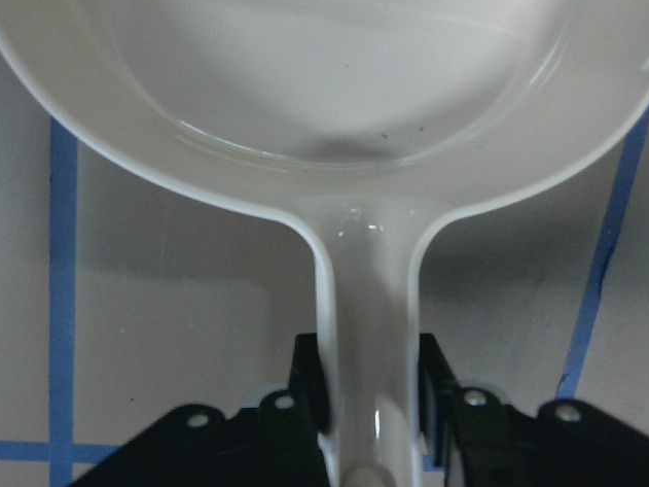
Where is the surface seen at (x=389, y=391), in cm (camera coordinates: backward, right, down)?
(-13.8, 1.9, 4.3)

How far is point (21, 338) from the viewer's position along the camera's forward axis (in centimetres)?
19.8

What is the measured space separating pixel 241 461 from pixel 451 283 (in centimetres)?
14.2

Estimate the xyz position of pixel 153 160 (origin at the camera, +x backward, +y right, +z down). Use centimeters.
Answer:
(-13.8, -4.9, -2.4)

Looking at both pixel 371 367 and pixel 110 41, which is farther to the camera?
pixel 110 41

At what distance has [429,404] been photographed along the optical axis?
0.404 ft

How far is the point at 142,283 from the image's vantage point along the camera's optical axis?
0.199m

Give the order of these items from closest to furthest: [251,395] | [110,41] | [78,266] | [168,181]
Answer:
[251,395] → [168,181] → [110,41] → [78,266]

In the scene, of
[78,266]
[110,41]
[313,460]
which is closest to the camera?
[313,460]

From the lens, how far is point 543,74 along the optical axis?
0.185 meters

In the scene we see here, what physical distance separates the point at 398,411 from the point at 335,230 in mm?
56

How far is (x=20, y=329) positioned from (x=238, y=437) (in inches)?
5.59

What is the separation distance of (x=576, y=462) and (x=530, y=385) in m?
0.150

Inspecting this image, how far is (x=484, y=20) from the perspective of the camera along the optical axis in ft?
0.601

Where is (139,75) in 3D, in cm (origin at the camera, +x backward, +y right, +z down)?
(-17.4, -6.7, -6.1)

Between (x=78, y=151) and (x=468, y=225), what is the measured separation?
0.530 feet

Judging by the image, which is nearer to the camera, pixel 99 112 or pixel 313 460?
pixel 313 460

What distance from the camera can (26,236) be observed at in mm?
188

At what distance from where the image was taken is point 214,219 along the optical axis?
19.6 cm

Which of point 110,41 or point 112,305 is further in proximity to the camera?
point 112,305

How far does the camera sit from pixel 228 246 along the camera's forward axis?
0.655 feet

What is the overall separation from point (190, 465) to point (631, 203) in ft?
0.717

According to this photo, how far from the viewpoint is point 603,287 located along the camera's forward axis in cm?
22.8
